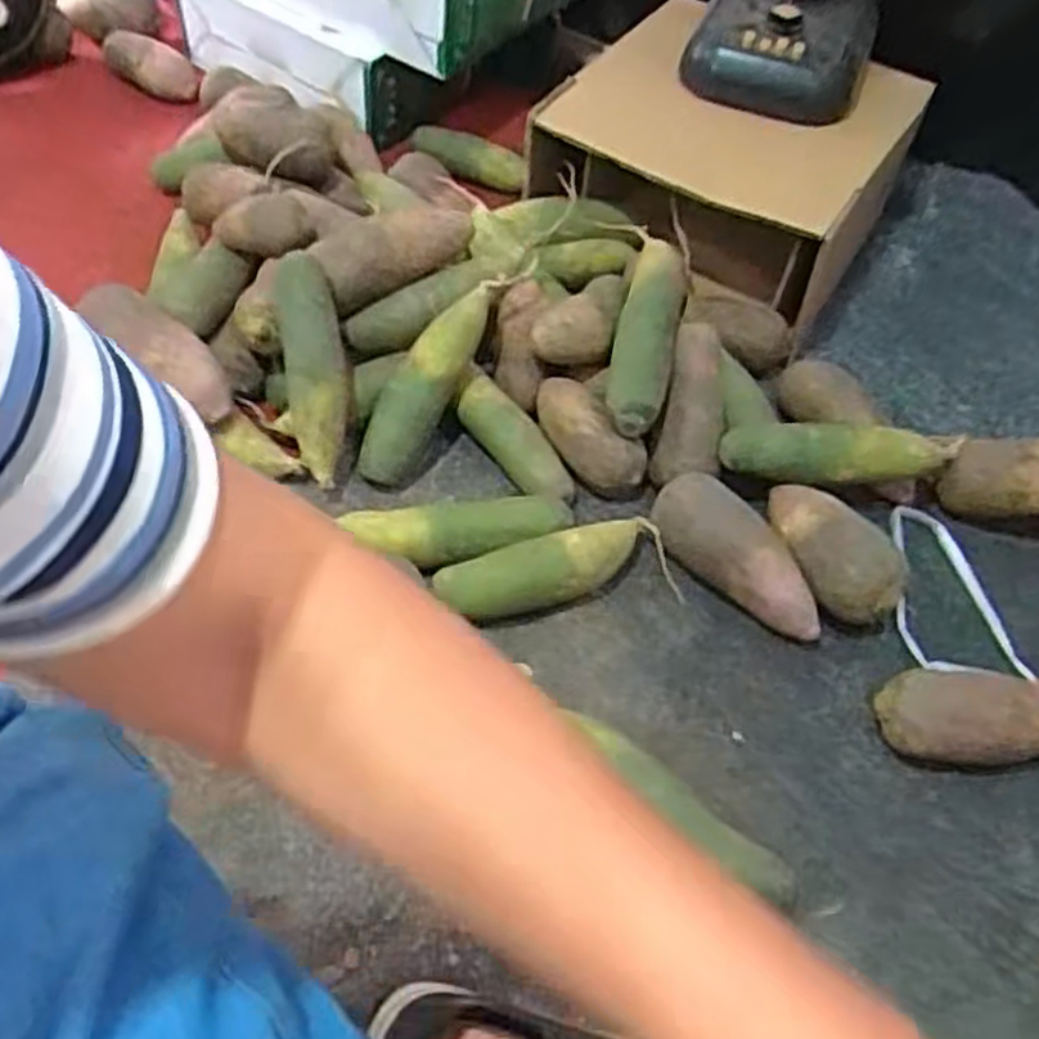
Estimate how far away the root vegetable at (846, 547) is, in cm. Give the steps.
Opposite edges: (787, 485), (872, 625)
Real size ≈ 14.2 cm
Size in the image = √((872 - 787)² + (625 - 485)²) = 164 px
Focal length ≈ 920 px
Distance from the camera = focal length × real size / size in the image = 920 × 14.2 / 164 = 79.7 cm
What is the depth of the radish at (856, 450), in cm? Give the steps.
Opposite edges: (717, 449), (953, 458)
Real size ≈ 21.1 cm
Size in the image = √((953 - 717)² + (458 - 449)²) = 236 px
Distance from the camera = focal length × real size / size in the image = 920 × 21.1 / 236 = 82.3 cm
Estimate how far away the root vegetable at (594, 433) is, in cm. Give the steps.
Opposite edges: (538, 389), (639, 488)
Real size ≈ 13.2 cm
Size in the image = √((639 - 538)² + (488 - 389)²) = 141 px
Distance from the camera = focal length × real size / size in the image = 920 × 13.2 / 141 = 86.1 cm
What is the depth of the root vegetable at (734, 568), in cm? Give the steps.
Opposite edges: (657, 494), (820, 630)
Real size ≈ 18.1 cm
Size in the image = √((820 - 657)² + (630 - 494)²) = 212 px
Distance from the camera = focal length × real size / size in the image = 920 × 18.1 / 212 = 78.5 cm
